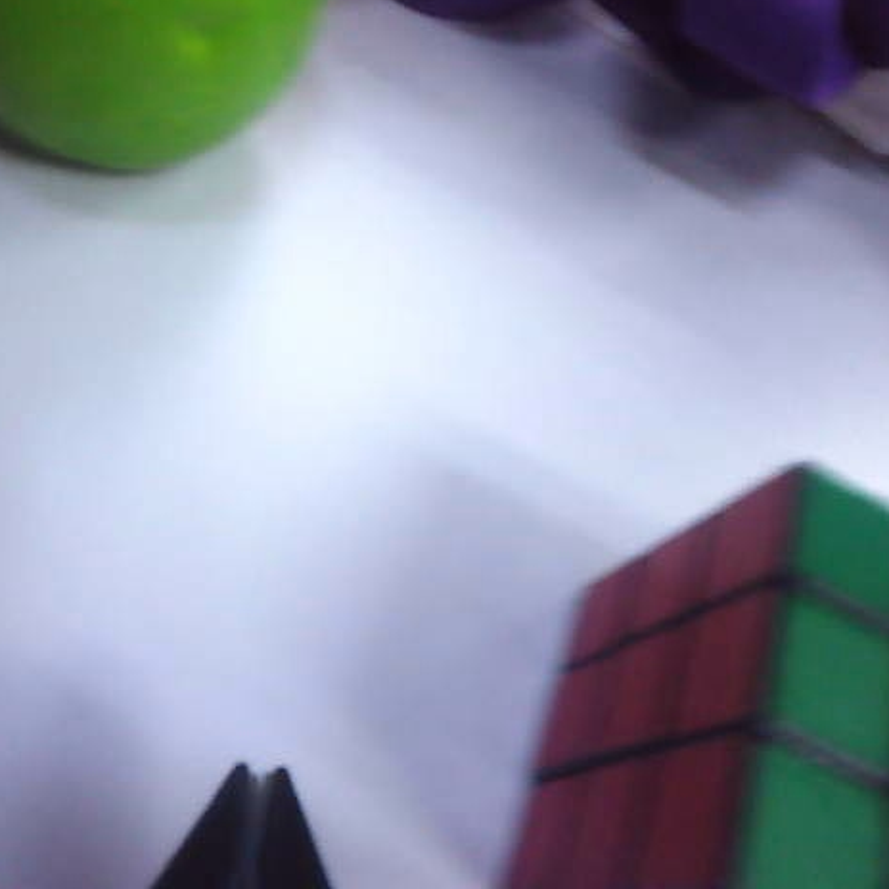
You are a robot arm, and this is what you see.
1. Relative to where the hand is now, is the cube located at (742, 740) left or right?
Right.
